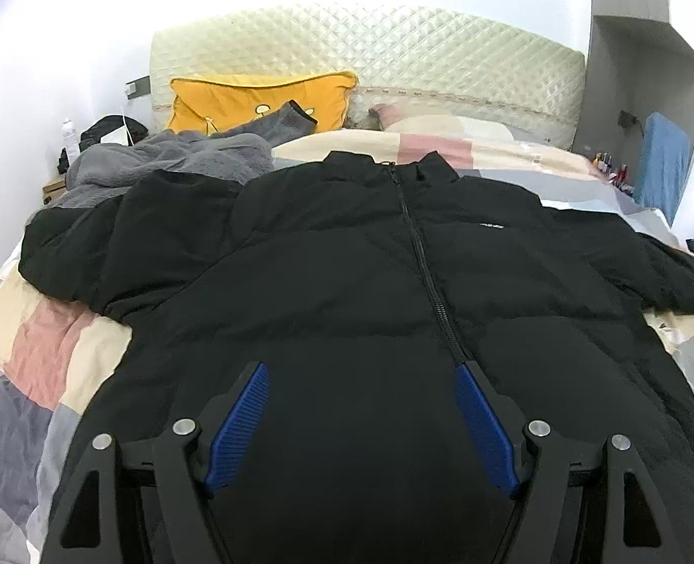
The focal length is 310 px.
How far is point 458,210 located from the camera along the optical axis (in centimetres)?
37.6

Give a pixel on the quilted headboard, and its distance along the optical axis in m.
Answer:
[390,53], 0.846 m

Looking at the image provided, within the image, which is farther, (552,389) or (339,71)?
(339,71)

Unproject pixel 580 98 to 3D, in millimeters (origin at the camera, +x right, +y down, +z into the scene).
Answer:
(977, -788, 854)

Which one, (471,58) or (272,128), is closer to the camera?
(272,128)

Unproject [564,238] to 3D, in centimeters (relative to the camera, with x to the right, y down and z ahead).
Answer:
(29.1, -5.9, 34.1)

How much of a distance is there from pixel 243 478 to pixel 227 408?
3.36 inches

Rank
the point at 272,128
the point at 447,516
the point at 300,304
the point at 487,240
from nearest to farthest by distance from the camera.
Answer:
the point at 447,516, the point at 300,304, the point at 487,240, the point at 272,128

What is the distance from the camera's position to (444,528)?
4.14 inches

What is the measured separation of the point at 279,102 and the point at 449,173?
0.652 metres

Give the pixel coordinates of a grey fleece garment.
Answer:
[173,164]

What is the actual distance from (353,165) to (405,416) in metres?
0.386

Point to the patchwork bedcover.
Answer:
[52, 355]

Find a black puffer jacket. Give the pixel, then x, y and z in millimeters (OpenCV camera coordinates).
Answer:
(364, 274), at (16, -7, 284)

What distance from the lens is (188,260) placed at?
0.297 metres

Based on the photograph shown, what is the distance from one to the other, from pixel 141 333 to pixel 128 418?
0.107 m

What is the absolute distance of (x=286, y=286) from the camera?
10.79 inches

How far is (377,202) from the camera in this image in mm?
388

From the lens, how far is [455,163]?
2.108ft

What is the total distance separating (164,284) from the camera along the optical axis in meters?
0.281

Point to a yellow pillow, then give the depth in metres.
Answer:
(259, 102), 0.828 metres

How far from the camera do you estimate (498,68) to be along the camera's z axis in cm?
83.7
